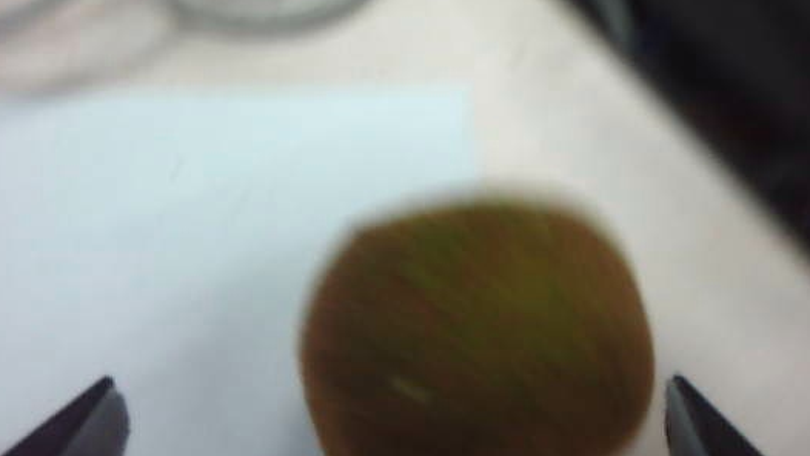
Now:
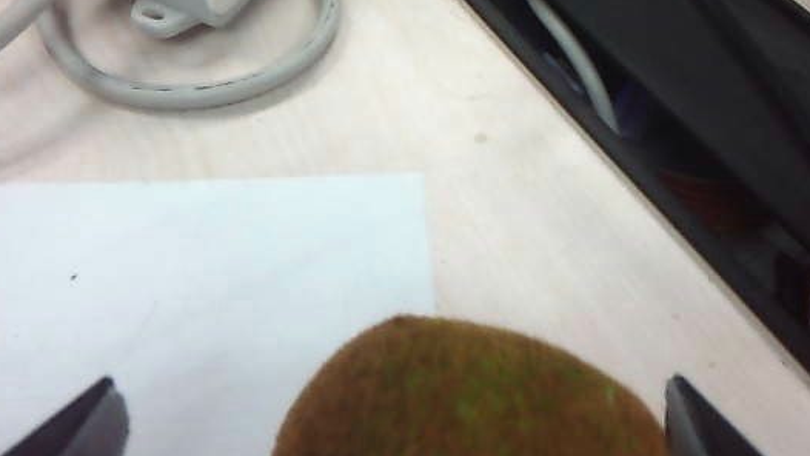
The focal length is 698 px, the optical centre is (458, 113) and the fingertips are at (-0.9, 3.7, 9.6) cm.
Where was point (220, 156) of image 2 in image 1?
[291, 72]
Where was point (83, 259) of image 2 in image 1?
[183, 154]
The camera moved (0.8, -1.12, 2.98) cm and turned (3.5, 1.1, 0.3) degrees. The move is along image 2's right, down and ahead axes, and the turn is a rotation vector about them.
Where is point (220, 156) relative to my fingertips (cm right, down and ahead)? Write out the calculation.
Match in image 1: (291, 72)
Lens distortion: small
With the camera's turn undone = (291, 72) rotated by (-3.5, -1.1, -0.3) degrees = (277, 116)
Shift in x = 277 - 220 = 57 px
Pixels from centre = 277 - 458 = -181 px
Depth = (focal length * move right - pixels from centre * move ahead) / shift = (698 * 0.8 - (-181) * 2.98) / 57 = (558.4 - (-539.38)) / 57 = 1097.78 / 57 = 19.3 cm
Right of the camera = (x - centre x) * depth / focal length = (220 - 458) * 19.3 / 698 = -6.6 cm
Down from the camera = (y - centre y) * depth / focal length = (156 - 113) * 19.3 / 698 = 1.2 cm
Offset = (right, down, depth) - fingertips = (-6.6, 1.2, 19.3) - (-0.9, 3.7, 9.6) = (-5.7, -2.5, 9.7) cm
Would the fingertips close on that exact spot? no
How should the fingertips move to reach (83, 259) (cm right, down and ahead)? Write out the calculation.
Match in image 1: (183, 154)
Lens distortion: small
With the camera's turn undone = (183, 154) rotated by (-3.5, -1.1, -0.3) degrees = (166, 199)
Shift in x = 166 - 83 = 83 px
Pixels from centre = 166 - 458 = -292 px
Depth = (focal length * move right - pixels from centre * move ahead) / shift = (698 * 0.8 - (-292) * 2.98) / 83 = (558.4 - (-870.16)) / 83 = 1428.56 / 83 = 17.2 cm
Right of the camera = (x - centre x) * depth / focal length = (83 - 458) * 17.2 / 698 = -9.2 cm
Down from the camera = (y - centre y) * depth / focal length = (259 - 113) * 17.2 / 698 = 3.6 cm
Offset = (right, down, depth) - fingertips = (-9.2, 3.6, 17.2) - (-0.9, 3.7, 9.6) = (-8.3, -0.1, 7.6) cm
Would the fingertips close on that exact spot? no
